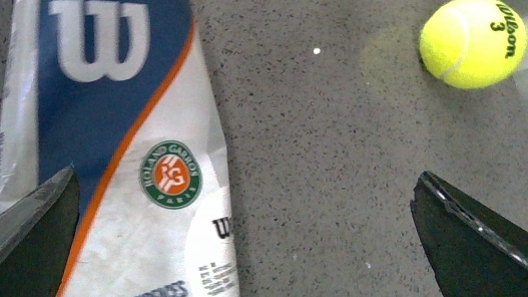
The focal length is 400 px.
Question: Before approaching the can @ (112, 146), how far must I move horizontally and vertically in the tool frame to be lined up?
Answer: left: 45 millimeters; down: 27 millimeters

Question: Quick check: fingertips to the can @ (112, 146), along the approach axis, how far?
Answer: 49 millimeters

